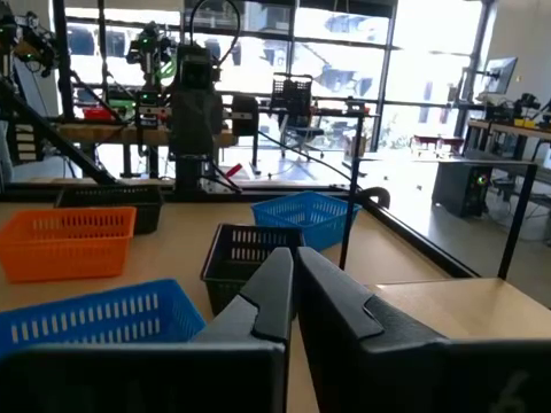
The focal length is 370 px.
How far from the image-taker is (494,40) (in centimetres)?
356.4

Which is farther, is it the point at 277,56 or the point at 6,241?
the point at 277,56

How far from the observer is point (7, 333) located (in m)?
0.300

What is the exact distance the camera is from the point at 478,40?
3.757 metres

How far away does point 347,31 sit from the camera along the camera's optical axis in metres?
3.700

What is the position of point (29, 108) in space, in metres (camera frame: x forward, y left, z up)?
(0.616, 0.416, 0.166)

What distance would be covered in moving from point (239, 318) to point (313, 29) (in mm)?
4022

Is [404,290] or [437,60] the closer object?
[404,290]

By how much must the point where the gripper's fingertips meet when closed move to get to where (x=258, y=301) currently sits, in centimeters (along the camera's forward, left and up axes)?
(-3.7, 1.1, 0.0)

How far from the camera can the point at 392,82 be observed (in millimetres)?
3869

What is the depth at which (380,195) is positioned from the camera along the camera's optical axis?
2.714ft

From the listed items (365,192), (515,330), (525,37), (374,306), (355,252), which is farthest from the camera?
(525,37)

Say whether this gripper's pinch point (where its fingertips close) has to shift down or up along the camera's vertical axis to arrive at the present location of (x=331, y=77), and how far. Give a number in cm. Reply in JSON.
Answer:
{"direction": "up", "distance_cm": 132.7}

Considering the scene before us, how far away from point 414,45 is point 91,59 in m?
3.119

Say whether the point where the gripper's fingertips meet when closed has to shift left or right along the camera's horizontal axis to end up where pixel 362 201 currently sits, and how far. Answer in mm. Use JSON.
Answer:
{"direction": "right", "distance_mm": 178}

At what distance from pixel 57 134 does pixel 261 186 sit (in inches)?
15.74

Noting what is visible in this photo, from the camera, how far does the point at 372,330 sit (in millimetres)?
63

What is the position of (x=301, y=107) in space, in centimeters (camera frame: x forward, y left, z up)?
(346.8, -23.5, 91.7)

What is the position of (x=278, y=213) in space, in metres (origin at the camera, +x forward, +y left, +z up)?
(0.609, -0.004, -0.012)

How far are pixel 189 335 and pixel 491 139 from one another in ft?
12.155

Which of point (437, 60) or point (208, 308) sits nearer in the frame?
point (208, 308)

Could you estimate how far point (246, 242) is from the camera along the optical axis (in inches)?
19.96

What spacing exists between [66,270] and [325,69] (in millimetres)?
3717

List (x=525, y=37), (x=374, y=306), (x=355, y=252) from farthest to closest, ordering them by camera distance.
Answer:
(x=525, y=37), (x=355, y=252), (x=374, y=306)

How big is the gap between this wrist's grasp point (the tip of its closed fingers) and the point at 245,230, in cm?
39.5

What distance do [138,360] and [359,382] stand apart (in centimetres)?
4.0

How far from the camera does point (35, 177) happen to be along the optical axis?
2.487 feet
